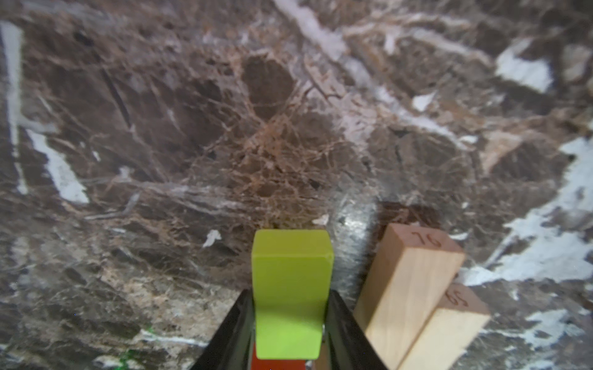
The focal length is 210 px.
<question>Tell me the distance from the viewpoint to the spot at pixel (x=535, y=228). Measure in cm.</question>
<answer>8.9</answer>
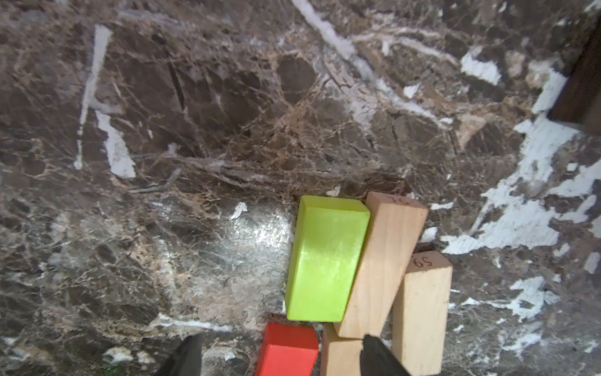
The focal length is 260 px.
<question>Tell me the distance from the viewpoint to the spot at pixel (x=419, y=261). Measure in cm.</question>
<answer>14.1</answer>
